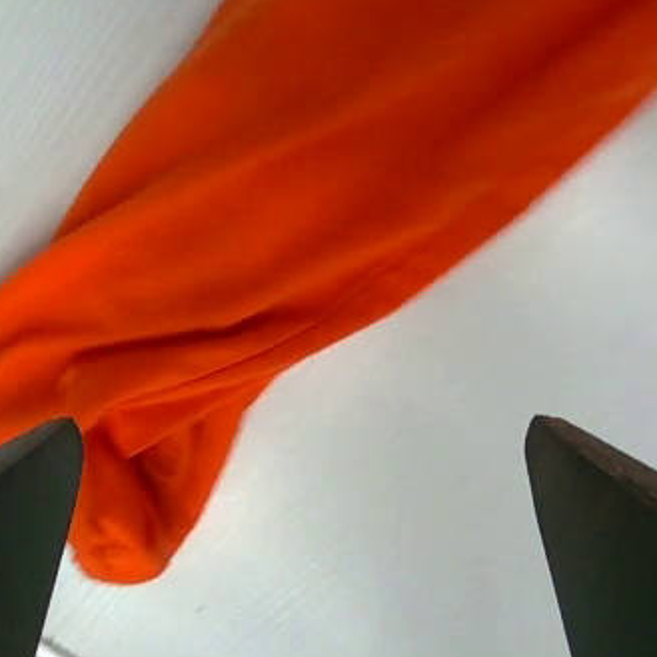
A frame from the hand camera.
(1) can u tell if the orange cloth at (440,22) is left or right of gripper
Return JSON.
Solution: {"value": "right"}
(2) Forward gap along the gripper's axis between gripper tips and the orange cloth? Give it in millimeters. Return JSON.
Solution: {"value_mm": 116}
